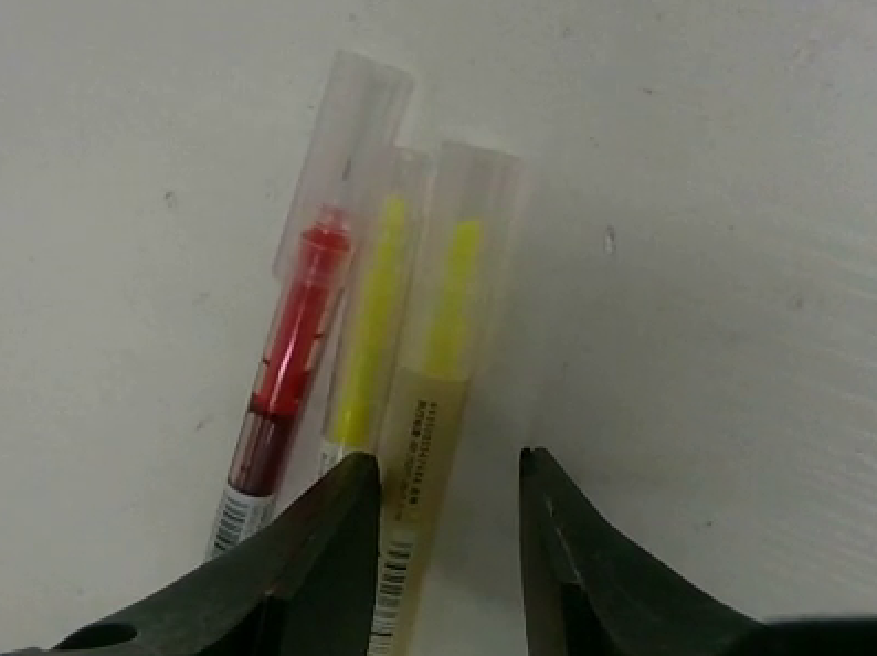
Figure out the distance from the fingertips to the pen tube @ <478, 182>. Report lengths in m. Leave out the unit.
=> 0.049
my fingertips and the red pen, less than 0.03 metres apart? Return a boolean.
=> False
